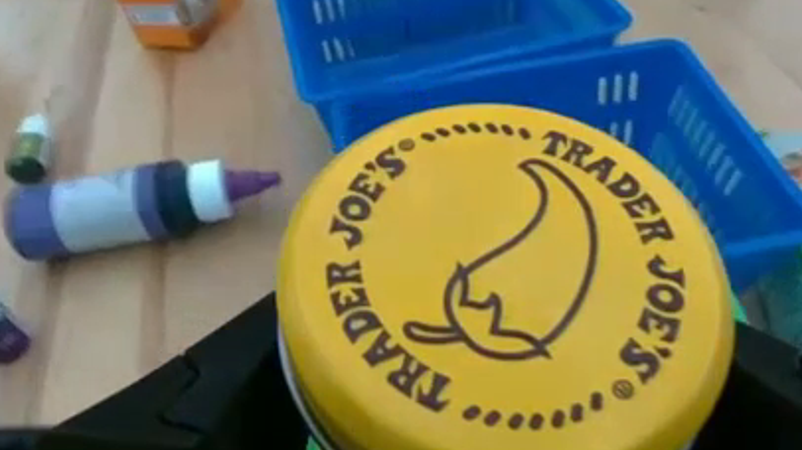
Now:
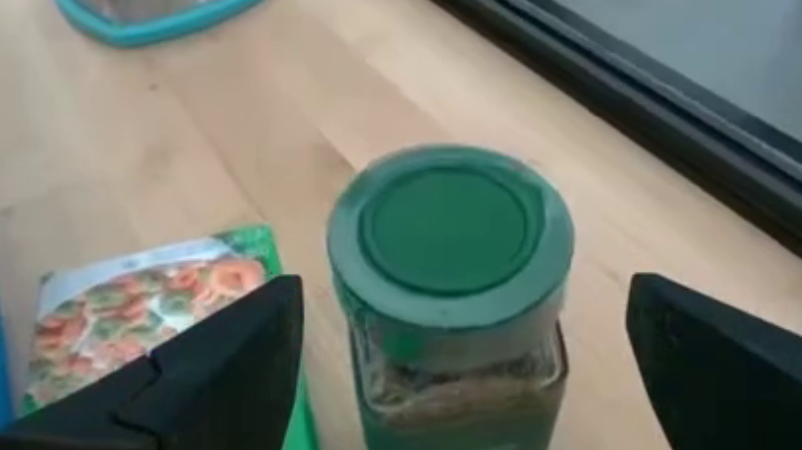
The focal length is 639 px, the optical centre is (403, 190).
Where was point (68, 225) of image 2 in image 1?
hidden
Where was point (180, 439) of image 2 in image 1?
on the gripper
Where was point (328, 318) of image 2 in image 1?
out of view
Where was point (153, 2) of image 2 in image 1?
out of view
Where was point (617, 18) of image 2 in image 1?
out of view
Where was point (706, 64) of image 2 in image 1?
out of view
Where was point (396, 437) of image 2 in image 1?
out of view
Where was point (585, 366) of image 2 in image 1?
out of view
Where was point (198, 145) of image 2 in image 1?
[762, 62]
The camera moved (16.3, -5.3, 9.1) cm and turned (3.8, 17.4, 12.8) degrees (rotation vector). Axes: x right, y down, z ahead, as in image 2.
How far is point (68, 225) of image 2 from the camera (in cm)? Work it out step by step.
Same point in image 1: hidden, so can't triangulate
Estimated depth ≈ 26.6 cm
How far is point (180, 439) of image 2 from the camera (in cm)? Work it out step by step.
Same point in image 1: it moves with the camera, so can't triangulate
Estimated depth ≈ 6.1 cm
